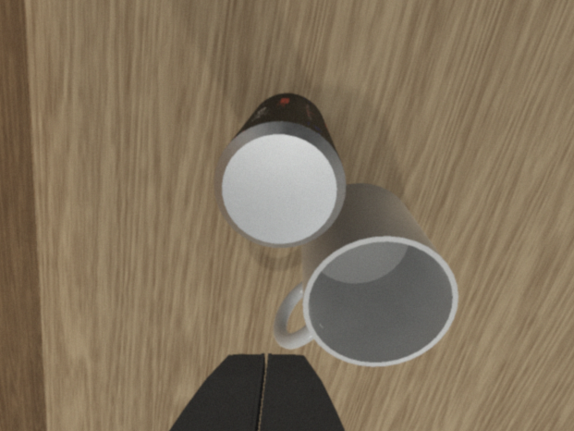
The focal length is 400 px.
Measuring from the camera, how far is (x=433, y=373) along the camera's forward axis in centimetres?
35.7

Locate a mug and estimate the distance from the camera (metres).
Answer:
[371,285], 0.313 metres

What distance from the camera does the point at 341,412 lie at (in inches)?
14.85

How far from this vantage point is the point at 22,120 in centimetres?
78.1

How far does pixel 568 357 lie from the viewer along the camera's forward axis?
1.137ft

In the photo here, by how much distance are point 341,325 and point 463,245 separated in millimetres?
122

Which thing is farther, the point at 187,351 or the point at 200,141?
the point at 187,351

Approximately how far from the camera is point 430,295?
0.825ft

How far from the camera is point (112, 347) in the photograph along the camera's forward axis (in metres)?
0.355

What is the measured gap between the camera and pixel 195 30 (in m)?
0.257

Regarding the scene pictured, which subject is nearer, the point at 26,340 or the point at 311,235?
the point at 311,235

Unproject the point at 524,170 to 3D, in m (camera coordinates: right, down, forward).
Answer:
(0.172, -0.032, 0.285)

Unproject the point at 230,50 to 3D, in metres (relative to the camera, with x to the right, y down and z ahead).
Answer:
(-0.037, -0.108, 0.261)

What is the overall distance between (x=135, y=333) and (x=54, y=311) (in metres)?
0.070

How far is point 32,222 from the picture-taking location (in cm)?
87.8

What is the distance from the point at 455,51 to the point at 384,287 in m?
0.172

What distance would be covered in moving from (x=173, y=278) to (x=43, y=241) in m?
0.105

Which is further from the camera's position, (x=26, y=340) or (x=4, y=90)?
(x=26, y=340)

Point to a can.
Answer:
(281, 175)
